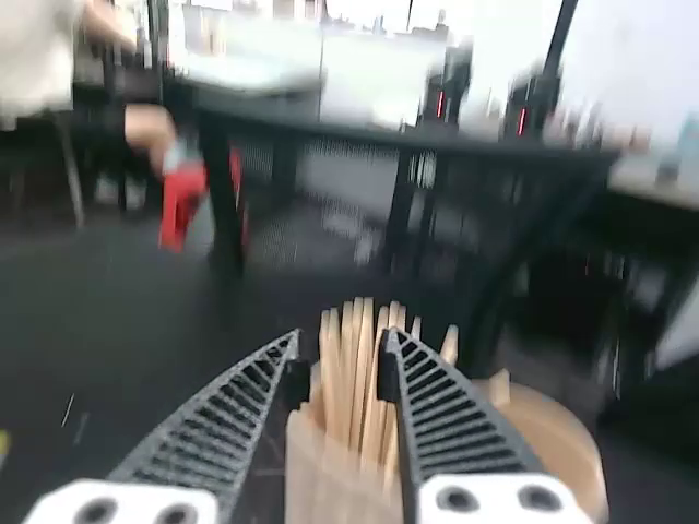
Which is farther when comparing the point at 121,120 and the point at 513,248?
the point at 121,120

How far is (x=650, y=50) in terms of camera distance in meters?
1.657

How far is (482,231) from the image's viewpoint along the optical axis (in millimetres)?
574

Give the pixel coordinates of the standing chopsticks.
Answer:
(354, 370)

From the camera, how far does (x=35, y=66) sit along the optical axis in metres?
1.632

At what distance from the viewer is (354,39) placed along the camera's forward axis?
7.707ft

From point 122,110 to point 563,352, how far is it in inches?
72.81

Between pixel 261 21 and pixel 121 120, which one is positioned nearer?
pixel 121 120

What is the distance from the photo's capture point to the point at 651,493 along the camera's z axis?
0.384 metres

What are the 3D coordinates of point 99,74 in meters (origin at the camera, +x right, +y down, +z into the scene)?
(-0.960, -0.716, 1.964)

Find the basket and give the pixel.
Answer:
(328, 480)

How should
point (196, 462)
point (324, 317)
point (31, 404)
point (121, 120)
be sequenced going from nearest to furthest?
1. point (196, 462)
2. point (31, 404)
3. point (324, 317)
4. point (121, 120)

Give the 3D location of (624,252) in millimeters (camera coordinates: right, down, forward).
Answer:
(891, -11, 1579)

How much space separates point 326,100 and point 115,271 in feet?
6.928

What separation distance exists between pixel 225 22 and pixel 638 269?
7.469 ft

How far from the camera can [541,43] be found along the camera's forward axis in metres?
1.874

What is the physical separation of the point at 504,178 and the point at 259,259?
0.999ft

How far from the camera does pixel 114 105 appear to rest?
199.1cm

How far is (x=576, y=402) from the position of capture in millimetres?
1541
